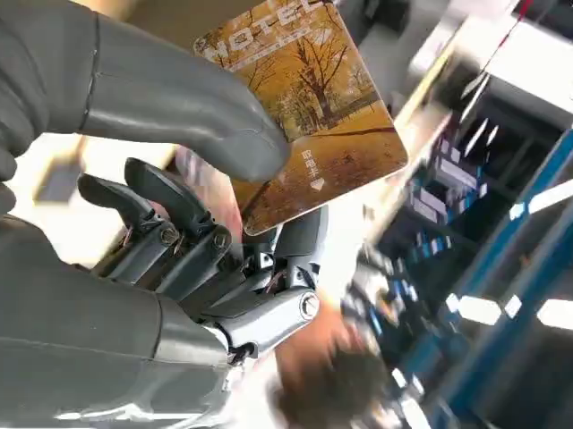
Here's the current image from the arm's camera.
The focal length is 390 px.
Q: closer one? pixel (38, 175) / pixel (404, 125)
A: pixel (38, 175)
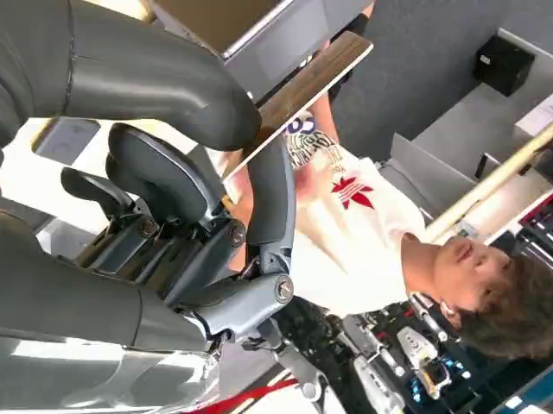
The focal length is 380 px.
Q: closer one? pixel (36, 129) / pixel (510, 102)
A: pixel (36, 129)
